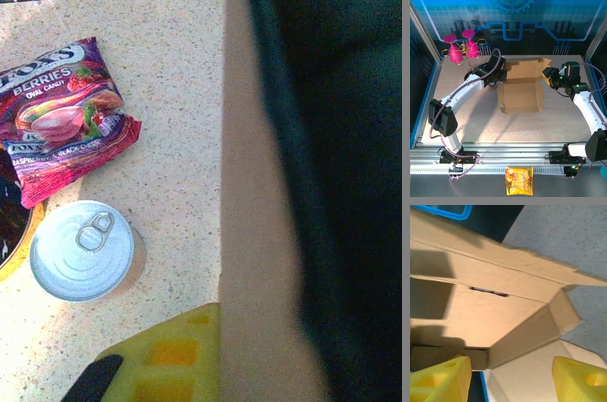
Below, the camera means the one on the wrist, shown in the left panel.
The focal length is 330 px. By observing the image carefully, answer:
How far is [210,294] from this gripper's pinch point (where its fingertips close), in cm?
21.1

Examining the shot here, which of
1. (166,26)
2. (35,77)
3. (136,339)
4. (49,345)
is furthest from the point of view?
(166,26)

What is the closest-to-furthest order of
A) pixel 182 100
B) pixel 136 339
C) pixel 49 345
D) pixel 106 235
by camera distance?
pixel 136 339 < pixel 106 235 < pixel 49 345 < pixel 182 100

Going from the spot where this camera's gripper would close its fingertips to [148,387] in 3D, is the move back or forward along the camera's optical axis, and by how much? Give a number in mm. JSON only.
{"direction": "back", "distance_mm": 33}

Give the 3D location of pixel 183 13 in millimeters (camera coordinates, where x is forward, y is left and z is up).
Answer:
(386, 20, 222)

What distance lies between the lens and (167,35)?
0.377 m

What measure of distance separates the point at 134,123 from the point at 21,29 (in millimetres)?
197

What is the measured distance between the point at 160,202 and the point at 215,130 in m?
0.096

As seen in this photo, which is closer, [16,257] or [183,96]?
[16,257]

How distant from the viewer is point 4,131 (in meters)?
0.294

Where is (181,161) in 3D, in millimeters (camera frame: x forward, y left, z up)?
(333, 20, 40)

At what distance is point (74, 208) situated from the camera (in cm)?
25.3

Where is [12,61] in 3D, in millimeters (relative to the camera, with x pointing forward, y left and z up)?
(362, 202, 150)

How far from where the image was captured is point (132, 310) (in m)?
0.293

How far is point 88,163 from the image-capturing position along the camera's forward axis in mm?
299

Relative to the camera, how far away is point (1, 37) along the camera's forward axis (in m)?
0.371

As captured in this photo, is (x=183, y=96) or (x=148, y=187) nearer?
(x=148, y=187)

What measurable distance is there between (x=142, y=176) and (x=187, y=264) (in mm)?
98

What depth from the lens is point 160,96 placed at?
13.94 inches

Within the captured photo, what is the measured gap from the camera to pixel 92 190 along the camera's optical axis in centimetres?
32.3

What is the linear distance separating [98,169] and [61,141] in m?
0.044

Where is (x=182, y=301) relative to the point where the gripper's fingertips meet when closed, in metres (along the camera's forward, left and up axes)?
(0.203, 0.024, -0.057)

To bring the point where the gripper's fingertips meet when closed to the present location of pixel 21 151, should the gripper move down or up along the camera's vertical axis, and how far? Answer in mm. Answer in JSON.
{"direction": "up", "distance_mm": 76}

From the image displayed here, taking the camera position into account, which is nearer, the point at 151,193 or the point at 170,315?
the point at 170,315

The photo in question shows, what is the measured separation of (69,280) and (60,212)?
0.051 metres

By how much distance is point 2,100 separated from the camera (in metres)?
0.306

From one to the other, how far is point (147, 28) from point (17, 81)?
154 millimetres
